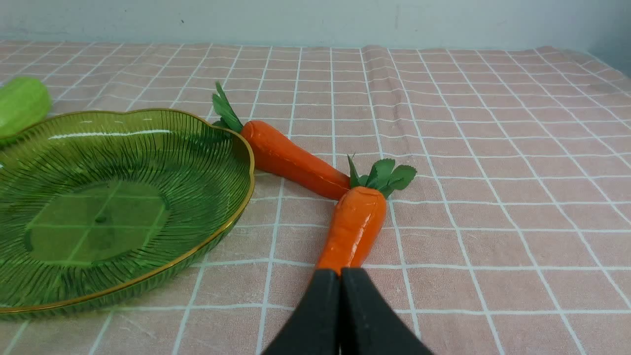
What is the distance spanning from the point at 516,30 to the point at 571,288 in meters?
0.563

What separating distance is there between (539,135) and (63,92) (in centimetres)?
58.6

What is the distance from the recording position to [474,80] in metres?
0.630

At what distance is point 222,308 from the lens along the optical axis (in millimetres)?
289

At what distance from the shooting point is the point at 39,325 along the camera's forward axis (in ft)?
0.904

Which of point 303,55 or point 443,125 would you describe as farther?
point 303,55

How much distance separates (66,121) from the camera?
41.2 cm

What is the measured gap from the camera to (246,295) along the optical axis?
0.298 m

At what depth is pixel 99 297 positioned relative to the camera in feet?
0.827

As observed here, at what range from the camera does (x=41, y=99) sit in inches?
19.19

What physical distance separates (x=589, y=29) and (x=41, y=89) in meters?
0.802

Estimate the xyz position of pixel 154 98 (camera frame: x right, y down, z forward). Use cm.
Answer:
(-21.6, -11.0, 56.7)

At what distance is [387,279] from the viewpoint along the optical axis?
31.4cm

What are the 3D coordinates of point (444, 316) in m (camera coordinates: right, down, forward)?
(0.077, 0.084, 0.290)

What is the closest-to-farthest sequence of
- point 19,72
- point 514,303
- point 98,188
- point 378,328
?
point 378,328, point 514,303, point 98,188, point 19,72

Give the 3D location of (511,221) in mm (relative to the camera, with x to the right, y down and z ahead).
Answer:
(154, 29, 371)

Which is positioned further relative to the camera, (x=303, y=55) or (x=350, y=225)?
(x=303, y=55)

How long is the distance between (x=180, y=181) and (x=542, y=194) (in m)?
0.325

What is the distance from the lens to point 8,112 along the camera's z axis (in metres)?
0.433

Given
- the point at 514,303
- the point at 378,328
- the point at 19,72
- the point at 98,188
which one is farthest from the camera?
the point at 19,72

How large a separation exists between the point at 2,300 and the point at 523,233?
373mm

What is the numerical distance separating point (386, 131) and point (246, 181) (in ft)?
0.694

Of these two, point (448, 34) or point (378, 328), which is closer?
point (378, 328)
